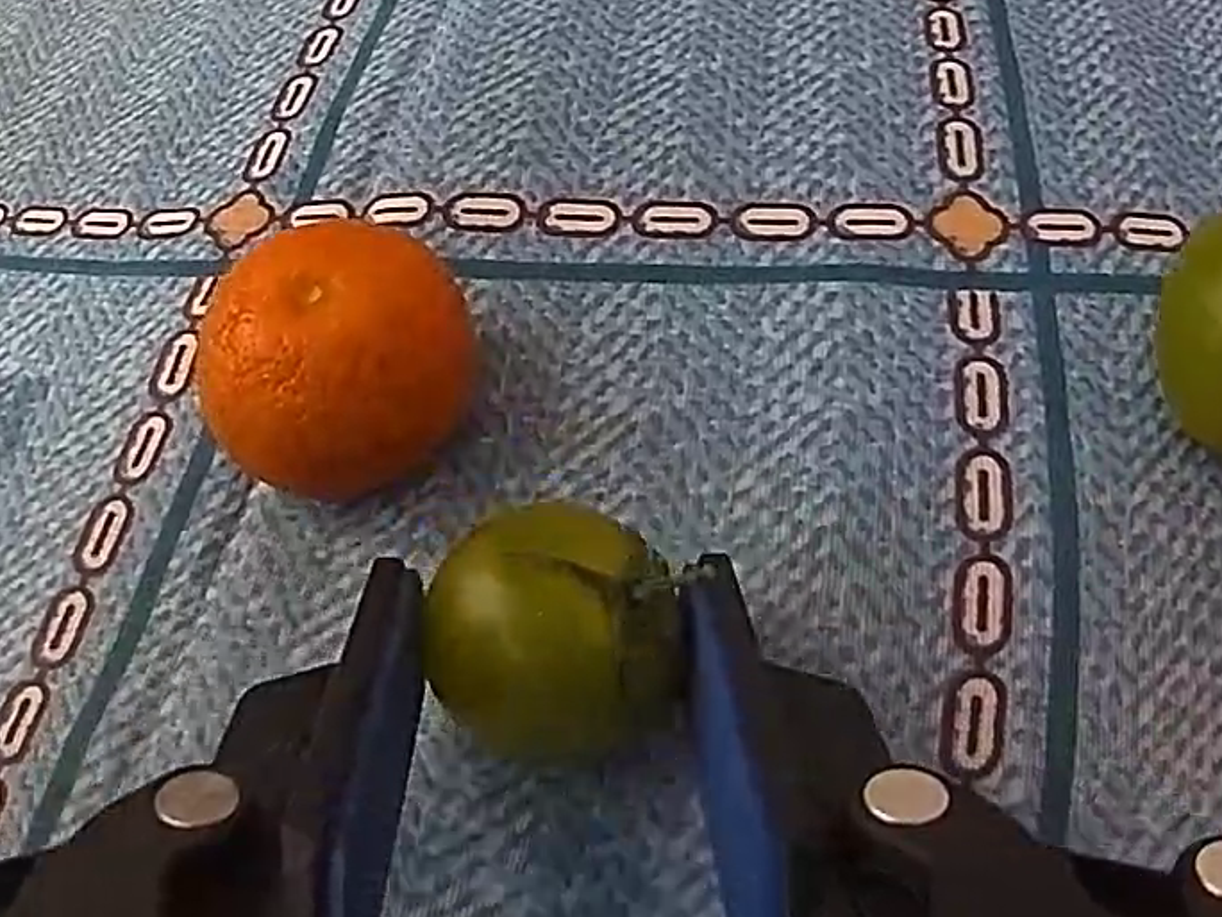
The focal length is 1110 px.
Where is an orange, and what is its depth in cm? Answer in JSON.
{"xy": [338, 358], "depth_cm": 13.7}
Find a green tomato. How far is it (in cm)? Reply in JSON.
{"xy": [547, 651], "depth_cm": 10.8}
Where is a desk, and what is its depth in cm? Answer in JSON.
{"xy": [738, 20], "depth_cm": 20.7}
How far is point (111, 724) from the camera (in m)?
0.135
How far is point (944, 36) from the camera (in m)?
0.194
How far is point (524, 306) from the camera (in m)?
0.172
